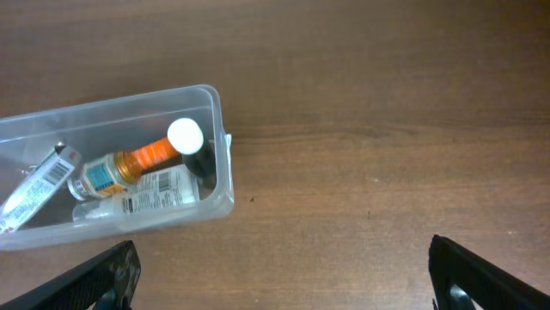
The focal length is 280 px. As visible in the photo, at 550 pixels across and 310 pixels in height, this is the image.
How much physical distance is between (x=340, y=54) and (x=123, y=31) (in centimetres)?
37.1

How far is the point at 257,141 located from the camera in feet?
1.240

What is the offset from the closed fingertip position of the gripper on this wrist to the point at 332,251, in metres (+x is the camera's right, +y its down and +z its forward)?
(0.068, 0.077, 0.223)

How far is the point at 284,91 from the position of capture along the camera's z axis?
0.406 meters

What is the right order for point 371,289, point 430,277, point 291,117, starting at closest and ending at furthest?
1. point 430,277
2. point 371,289
3. point 291,117

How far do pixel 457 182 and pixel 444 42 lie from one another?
22.2cm

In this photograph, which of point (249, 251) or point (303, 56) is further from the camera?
point (303, 56)

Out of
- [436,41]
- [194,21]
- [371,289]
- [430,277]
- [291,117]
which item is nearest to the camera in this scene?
[430,277]

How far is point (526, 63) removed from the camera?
394mm

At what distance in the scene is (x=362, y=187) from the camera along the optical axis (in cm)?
34.4

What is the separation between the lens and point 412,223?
1.060 ft

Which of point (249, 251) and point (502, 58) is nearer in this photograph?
point (249, 251)

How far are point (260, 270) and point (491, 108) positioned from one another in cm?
36.9

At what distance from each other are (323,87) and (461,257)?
351 mm

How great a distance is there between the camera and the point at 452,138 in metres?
0.359

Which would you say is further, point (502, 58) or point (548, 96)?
point (502, 58)

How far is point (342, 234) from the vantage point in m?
0.324

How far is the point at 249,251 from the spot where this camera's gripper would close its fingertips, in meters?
0.244

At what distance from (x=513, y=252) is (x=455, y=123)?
16.3 centimetres

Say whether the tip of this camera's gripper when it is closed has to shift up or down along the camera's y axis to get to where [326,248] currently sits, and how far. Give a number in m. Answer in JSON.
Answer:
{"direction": "down", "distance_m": 0.074}

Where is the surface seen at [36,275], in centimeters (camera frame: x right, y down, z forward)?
(-28.4, 14.6, 33.3)

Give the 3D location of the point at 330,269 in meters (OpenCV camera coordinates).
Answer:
(0.065, 0.129, 0.311)

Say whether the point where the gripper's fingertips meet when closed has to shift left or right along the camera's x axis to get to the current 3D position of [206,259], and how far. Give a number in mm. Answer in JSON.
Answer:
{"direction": "left", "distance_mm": 77}

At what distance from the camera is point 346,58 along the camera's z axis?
0.421 metres

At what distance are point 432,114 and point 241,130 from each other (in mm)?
261

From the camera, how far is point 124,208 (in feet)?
1.046

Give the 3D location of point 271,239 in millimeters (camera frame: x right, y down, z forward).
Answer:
(-1, 101, 328)
